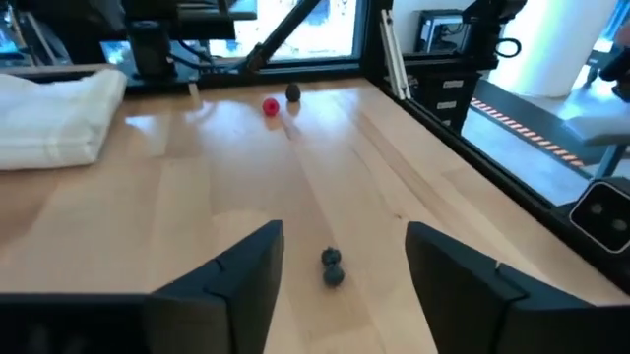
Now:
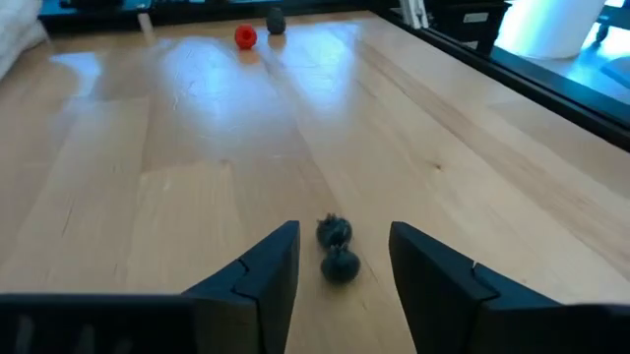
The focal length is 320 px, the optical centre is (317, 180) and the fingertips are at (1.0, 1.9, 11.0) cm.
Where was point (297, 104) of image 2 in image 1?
[308, 165]
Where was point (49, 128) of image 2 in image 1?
[143, 181]
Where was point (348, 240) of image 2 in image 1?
[339, 262]
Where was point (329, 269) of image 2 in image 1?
[327, 278]
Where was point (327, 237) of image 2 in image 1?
[327, 259]
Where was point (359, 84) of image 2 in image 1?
[352, 149]
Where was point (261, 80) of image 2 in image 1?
[282, 143]
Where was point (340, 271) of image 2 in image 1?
[333, 279]
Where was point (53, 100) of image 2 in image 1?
[139, 158]
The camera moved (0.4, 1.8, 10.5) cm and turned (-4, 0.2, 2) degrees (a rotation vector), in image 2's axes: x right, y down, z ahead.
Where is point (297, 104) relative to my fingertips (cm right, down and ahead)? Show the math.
In image 1: (308, 165)
Lens distortion: small
Without the rotation = (308, 165) rotated by (4, -0.2, -2) degrees = (306, 143)
Disparity in y = 143 − 104 = 39 px
Pixels from centre = 143 − 180 = -37 px
Depth = (focal length × move down − pixels from centre × move ahead) / disparity = (320 × 1.8 − (-37) × 10.5) / 39 = (576 − (-388.5)) / 39 = 964.5 / 39 = 24.7 cm
Right of the camera = (x − centre x) × depth / focal length = (297 − 317) × 24.7 / 320 = -1.5 cm
Down from the camera = (y − centre y) × depth / focal length = (104 − 180) × 24.7 / 320 = -5.9 cm
Offset = (right, down, depth) − fingertips = (-1.5, -5.9, 24.7) − (1.0, 1.9, 11.0) = (-2.5, -7.8, 13.7) cm
Would the fingertips close on that exact spot? no
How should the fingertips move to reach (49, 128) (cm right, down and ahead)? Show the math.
In image 1: (143, 181)
Lens distortion: small
Without the rotation = (143, 181) rotated by (4, -0.2, -2) degrees = (141, 165)
Disparity in x = 141 − 49 = 92 px
Pixels from centre = 141 − 317 = -176 px
Depth = (focal length × move right − pixels from centre × move ahead) / disparity = (320 × 0.4 − (-176) × 10.5) / 92 = (128 − (-1848)) / 92 = 1976 / 92 = 21.5 cm
Right of the camera ≈ -18.3 cm
Down from the camera ≈ -3.5 cm
Offset = (right, down, depth) − fingertips = (-18.3, -3.5, 21.5) − (1.0, 1.9, 11.0) = (-19.3, -5.4, 10.5) cm
Would the fingertips close on that exact spot? no
